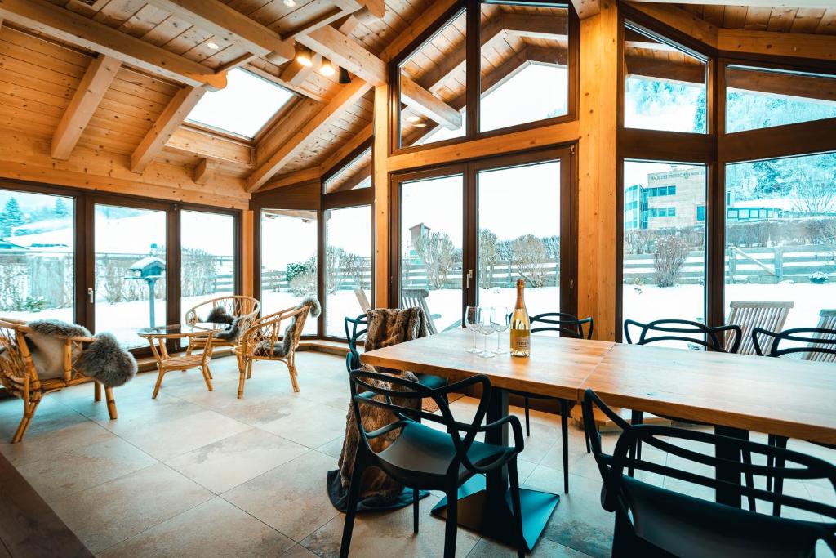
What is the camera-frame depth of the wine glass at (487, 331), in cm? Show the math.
Opposite edges: (485, 307), (488, 357)
True size across the line of sight ≈ 24.2 cm
Size in the image = √((488 - 485)² + (357 - 307)²) = 50 px
Focal length ≈ 410 px
Distance = focal length · true size / size in the image = 410 · 24.2 / 50 = 198.4 cm
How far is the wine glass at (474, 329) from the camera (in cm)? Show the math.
Opposite edges: (474, 305), (471, 352)
True size across the line of sight ≈ 23.4 cm
Size in the image = √((474 - 471)² + (352 - 305)²) = 47 px
Distance = focal length · true size / size in the image = 410 · 23.4 / 47 = 204.1 cm
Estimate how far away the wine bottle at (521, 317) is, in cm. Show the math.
Opposite edges: (520, 278), (520, 357)
True size across the line of sight ≈ 35.8 cm
Size in the image = 357 - 278 = 79 px
Distance = focal length · true size / size in the image = 410 · 35.8 / 79 = 185.8 cm
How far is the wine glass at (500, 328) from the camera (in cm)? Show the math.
Opposite edges: (502, 306), (497, 354)
True size across the line of sight ≈ 23.0 cm
Size in the image = √((502 - 497)² + (354 - 306)²) = 48 px
Distance = focal length · true size / size in the image = 410 · 23.0 / 48 = 196.5 cm
